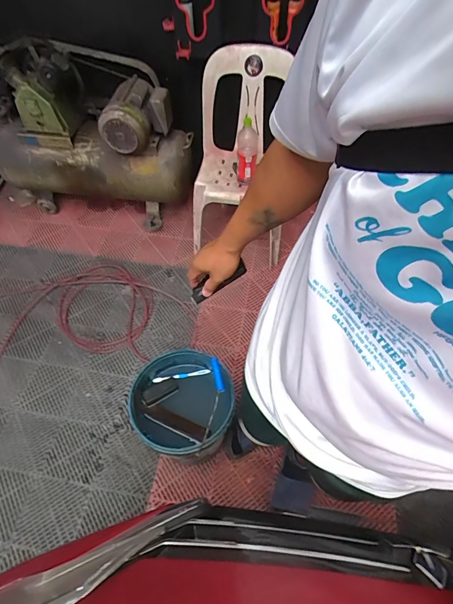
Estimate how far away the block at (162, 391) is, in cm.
112.6
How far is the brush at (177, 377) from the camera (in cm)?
116.6
